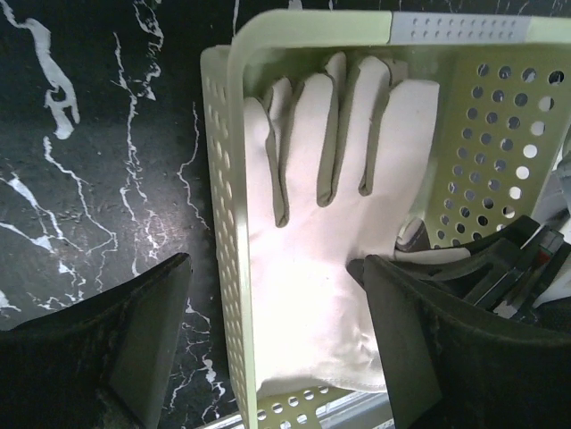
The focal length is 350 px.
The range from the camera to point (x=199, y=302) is 10.1 inches.
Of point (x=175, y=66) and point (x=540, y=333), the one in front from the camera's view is point (x=540, y=333).
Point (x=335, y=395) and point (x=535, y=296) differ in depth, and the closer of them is point (x=535, y=296).
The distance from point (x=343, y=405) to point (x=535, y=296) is 7.8 inches.
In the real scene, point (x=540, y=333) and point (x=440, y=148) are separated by 9.8 inches, point to point.
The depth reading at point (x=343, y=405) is 11.8 inches.
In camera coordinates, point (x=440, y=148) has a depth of 11.3 inches.
